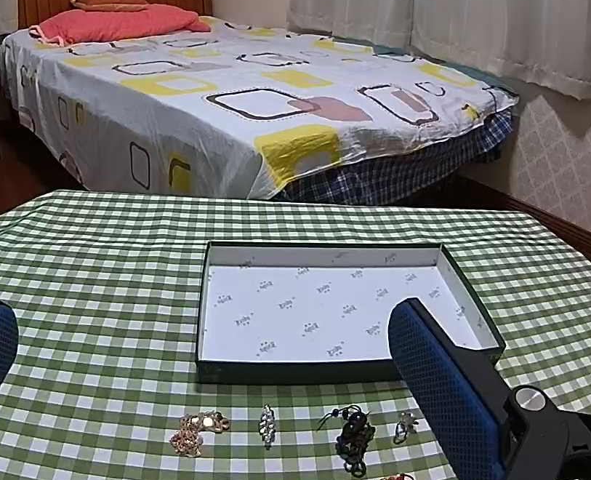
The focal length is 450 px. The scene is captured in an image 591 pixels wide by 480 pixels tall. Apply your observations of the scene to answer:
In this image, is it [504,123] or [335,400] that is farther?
[504,123]

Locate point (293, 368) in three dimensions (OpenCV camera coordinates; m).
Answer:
(0.001, 0.120, 0.411)

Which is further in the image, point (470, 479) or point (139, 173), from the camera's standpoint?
point (139, 173)

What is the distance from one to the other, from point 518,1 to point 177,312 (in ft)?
5.754

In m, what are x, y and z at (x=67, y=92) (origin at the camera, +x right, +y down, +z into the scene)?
(-0.754, -0.487, 1.302)

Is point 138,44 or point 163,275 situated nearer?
point 163,275

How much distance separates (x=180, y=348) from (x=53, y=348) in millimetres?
136

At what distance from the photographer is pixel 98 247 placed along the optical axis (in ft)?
1.915

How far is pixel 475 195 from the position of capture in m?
1.963

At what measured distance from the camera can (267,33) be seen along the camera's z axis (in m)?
2.306

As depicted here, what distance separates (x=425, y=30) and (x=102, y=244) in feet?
5.880

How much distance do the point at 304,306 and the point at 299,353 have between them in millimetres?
81

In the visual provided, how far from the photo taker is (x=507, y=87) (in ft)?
5.638

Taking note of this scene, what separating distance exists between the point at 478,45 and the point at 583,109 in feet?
1.738

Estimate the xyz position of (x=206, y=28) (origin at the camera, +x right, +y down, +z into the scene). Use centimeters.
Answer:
(-47.1, -118.5, 228.7)

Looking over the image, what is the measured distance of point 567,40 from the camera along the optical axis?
4.595 ft

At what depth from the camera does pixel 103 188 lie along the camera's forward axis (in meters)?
1.268

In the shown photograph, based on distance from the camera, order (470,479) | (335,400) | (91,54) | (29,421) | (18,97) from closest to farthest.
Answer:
(470,479), (29,421), (335,400), (91,54), (18,97)

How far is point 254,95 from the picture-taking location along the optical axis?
1.074 meters

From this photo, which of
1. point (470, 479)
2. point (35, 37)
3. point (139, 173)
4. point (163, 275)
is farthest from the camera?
point (35, 37)

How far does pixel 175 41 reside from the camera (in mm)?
1899

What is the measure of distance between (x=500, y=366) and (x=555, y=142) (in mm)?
1578

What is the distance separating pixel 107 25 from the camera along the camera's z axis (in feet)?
6.207
